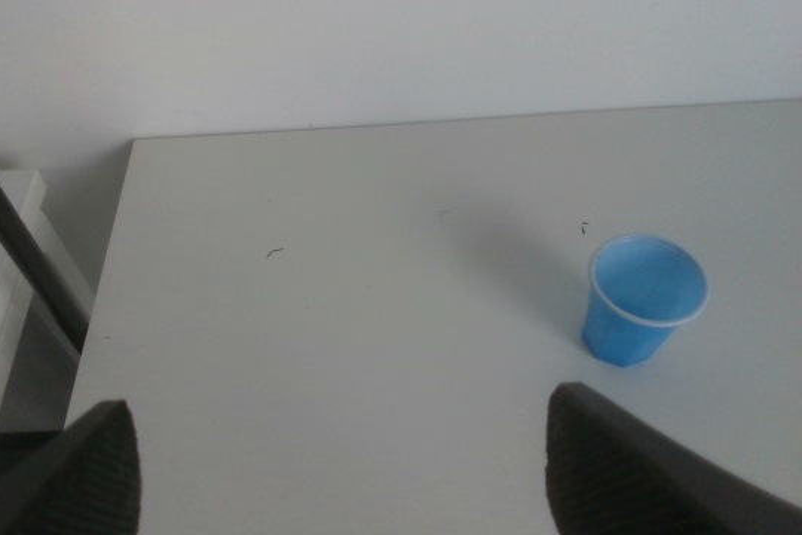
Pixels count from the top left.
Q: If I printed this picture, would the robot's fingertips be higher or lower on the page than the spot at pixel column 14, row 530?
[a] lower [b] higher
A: [b]
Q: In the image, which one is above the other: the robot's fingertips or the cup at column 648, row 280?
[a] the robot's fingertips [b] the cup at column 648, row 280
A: [b]
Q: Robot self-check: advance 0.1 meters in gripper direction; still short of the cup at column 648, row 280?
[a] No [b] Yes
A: [b]
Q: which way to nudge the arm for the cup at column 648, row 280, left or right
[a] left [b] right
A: [b]
